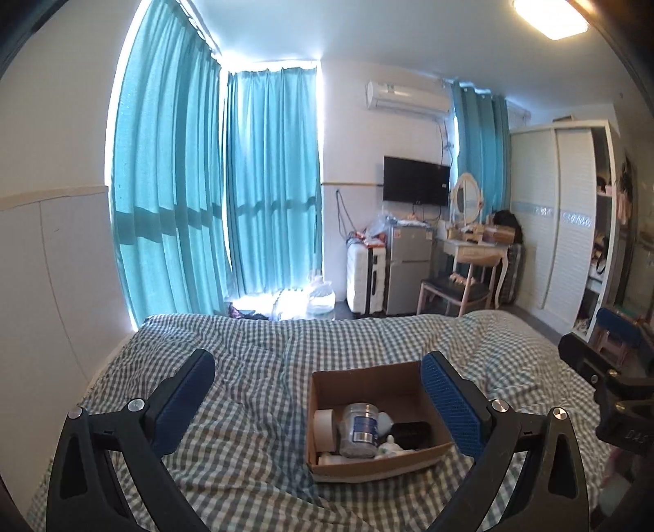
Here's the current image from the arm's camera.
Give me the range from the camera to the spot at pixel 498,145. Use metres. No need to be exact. 2.0 m
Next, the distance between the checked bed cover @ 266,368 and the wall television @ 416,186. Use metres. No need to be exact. 2.2 m
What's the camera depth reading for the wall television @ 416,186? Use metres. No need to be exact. 2.1 m
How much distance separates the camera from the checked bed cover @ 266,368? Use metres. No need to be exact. 0.6 m
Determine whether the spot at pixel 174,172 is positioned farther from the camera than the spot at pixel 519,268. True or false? false
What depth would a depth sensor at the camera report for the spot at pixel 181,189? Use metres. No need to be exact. 1.3 m
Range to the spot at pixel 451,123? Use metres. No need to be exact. 2.0 m
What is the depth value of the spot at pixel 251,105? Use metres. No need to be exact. 1.9 m
